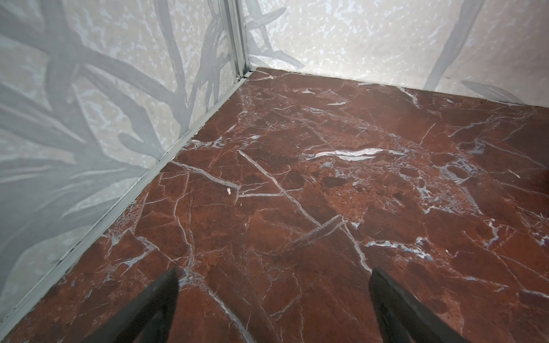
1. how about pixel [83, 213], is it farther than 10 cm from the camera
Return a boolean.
True
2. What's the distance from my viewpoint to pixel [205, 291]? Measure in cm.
16.0 cm.
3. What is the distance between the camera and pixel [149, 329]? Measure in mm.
79 mm.
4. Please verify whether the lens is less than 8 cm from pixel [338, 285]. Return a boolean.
False
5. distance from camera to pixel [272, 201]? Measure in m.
0.210 m.
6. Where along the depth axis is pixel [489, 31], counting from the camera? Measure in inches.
11.3 in.
